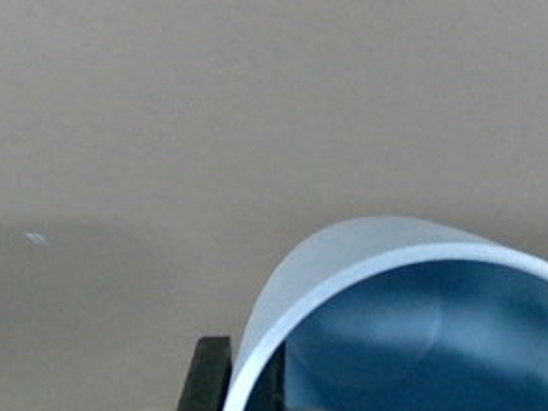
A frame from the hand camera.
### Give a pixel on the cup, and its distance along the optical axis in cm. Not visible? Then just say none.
471,402, 19.8 cm

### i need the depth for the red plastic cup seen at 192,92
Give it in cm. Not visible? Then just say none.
none

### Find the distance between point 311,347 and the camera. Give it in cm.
~22.5 cm.

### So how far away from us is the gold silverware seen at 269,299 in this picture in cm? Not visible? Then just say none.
none

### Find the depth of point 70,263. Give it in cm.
~39.2 cm.

